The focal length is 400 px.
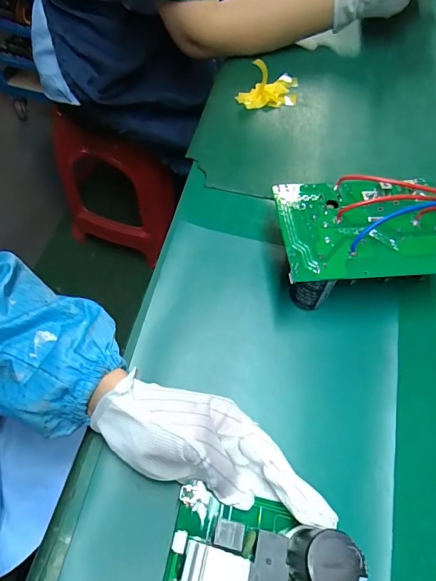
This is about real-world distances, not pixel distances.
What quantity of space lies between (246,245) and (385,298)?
0.14 meters

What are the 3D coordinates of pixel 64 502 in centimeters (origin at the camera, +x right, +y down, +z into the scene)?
(-11.4, 15.7, 29.8)

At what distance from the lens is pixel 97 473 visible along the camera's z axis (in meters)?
0.30

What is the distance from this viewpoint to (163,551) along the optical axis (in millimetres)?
294

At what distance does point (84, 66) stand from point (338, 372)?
0.64 metres

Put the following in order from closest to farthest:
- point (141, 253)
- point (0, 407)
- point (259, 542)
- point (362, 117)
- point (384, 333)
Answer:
point (259, 542) → point (0, 407) → point (384, 333) → point (362, 117) → point (141, 253)

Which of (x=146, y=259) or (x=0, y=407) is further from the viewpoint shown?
(x=146, y=259)

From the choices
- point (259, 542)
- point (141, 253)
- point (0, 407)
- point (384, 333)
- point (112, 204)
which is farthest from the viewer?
point (112, 204)

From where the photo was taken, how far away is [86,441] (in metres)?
0.32

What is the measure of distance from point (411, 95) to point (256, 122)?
8.64 inches

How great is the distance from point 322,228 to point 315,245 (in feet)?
0.07

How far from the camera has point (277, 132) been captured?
1.659 feet

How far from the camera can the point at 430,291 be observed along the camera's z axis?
0.40 meters

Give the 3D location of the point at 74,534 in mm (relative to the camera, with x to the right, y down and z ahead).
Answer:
(-103, 174, 288)

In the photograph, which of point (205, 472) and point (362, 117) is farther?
point (362, 117)

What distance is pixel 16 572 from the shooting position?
0.36 metres

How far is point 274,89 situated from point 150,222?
58.0cm

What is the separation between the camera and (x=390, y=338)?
0.37 meters

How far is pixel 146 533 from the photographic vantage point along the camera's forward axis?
0.975 ft

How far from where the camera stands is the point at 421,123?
0.52m

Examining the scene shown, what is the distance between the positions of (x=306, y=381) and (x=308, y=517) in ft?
0.36

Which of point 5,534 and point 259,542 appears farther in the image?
point 5,534

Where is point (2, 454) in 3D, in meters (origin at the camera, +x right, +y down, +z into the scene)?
(-0.208, 0.157, 0.381)
